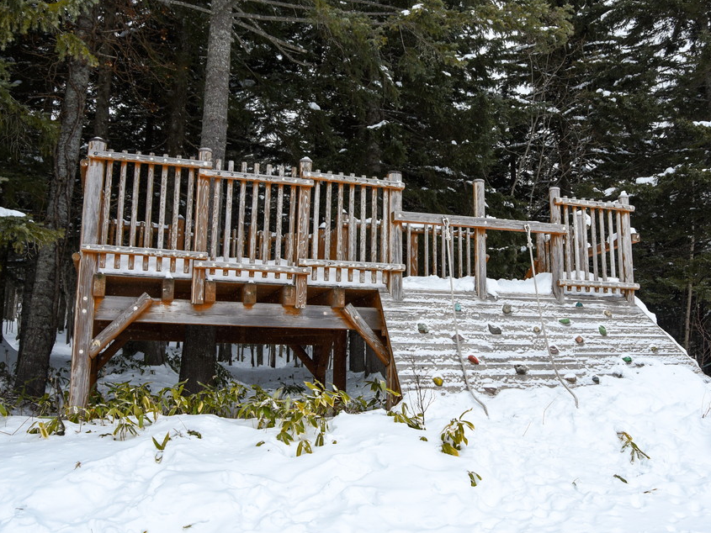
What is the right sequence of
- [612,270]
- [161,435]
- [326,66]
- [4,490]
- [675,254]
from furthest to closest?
[675,254], [326,66], [612,270], [161,435], [4,490]

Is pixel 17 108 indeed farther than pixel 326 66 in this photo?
No

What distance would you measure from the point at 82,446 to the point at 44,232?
9.18 ft

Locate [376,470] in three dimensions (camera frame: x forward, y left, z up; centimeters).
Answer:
(493, -17, -156)

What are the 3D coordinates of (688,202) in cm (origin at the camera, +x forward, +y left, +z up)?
(1489, -816, 157)

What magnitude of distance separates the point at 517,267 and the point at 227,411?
842 cm

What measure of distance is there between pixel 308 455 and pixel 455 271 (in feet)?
16.0

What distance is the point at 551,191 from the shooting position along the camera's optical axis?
8.38 m

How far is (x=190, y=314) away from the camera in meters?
7.20

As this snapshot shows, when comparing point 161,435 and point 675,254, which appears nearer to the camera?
point 161,435

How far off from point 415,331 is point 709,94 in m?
12.0

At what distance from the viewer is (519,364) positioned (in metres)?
6.99

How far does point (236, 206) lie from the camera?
15.0 m

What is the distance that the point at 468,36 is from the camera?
14477mm

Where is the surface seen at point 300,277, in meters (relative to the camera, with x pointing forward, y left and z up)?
(7.24, 0.59, -0.11)

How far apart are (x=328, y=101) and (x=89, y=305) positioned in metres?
7.68

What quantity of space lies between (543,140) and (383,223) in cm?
1034

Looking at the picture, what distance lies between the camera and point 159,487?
4.58m

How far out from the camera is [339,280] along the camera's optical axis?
291 inches

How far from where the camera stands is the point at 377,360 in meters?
14.2

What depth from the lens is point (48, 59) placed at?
38.0ft

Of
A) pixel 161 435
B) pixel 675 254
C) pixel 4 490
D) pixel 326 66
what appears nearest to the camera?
pixel 4 490

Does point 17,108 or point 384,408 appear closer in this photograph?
point 384,408
